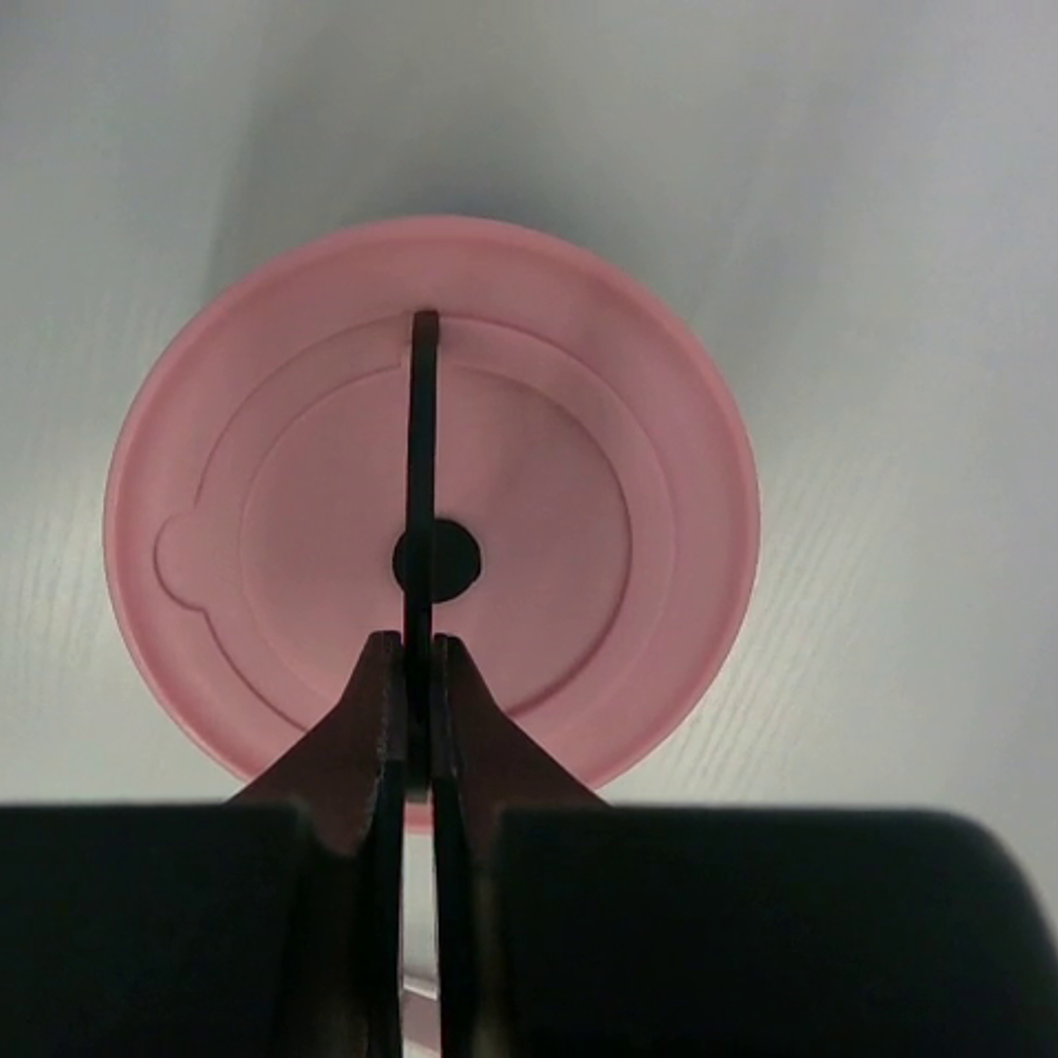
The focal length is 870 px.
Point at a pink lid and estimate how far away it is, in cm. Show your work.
Location: (594, 463)
Opposite edges: (109, 492), (757, 504)
Size in the image = √((757 - 109)² + (504 - 492)²) = 648 px
True size ≈ 11.8 cm
Depth = focal length · true size / size in the image = 870 · 11.8 / 648 = 15.8 cm
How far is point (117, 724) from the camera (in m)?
0.27
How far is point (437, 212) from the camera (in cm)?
22.0
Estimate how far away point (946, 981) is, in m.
0.03
